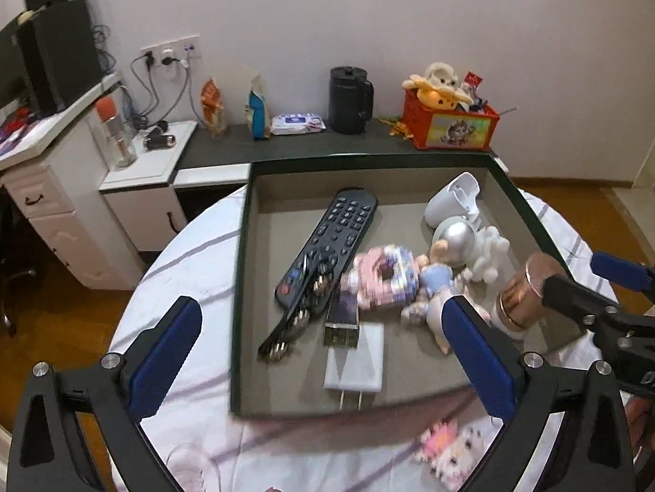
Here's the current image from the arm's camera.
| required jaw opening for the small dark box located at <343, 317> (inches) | 0.9 |
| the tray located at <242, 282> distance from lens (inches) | 8.1 |
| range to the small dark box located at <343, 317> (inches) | 7.5 |
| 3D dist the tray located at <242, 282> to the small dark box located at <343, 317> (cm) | 7.8 |
